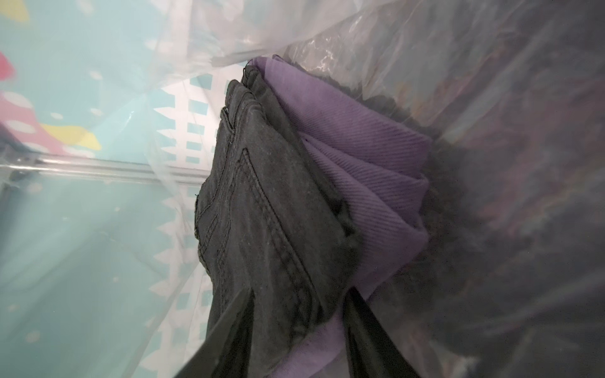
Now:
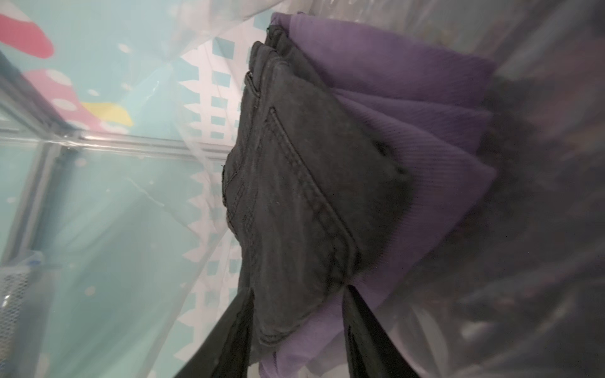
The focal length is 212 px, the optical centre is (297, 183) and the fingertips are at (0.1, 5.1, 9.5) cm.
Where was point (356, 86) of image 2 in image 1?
[322, 137]
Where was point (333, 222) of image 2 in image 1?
[299, 272]
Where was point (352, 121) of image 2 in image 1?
[311, 180]
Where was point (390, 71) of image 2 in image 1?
[348, 132]
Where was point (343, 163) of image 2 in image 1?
[305, 219]
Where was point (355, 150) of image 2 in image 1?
[313, 210]
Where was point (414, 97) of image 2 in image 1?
[367, 159]
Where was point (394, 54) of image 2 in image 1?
[351, 118]
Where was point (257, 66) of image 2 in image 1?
[233, 104]
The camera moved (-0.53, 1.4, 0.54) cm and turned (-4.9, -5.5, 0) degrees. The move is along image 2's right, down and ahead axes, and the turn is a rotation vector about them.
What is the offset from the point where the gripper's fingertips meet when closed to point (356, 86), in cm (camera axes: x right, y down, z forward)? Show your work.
Same point in image 1: (322, 137)
Lens distortion: small, but non-square pixels can throw off triangulation
Estimated depth ≈ 11.1 cm
Right of the camera ≈ 3.1 cm
Down from the camera ≈ -4.7 cm
From the fingertips = (right, down, depth) - fingertips = (3.1, -4.7, 11.1) - (0.1, 5.1, 9.5) = (3.0, -9.8, 1.6) cm
Between the fingers? no
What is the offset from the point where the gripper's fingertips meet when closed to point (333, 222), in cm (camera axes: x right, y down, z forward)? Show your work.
Same point in image 1: (299, 272)
Lens distortion: small, but non-square pixels can throw off triangulation
Estimated depth ≈ 9.1 cm
Right of the camera = (x - centre x) × depth / focal length = (333 - 297) × 9.1 / 212 = 1.5 cm
Down from the camera = (y - centre y) × depth / focal length = (222 - 183) × 9.1 / 212 = 1.7 cm
From the fingertips = (right, down, depth) - fingertips = (1.5, 1.7, 9.1) - (0.1, 5.1, 9.5) = (1.4, -3.4, -0.4) cm
Between the fingers? no
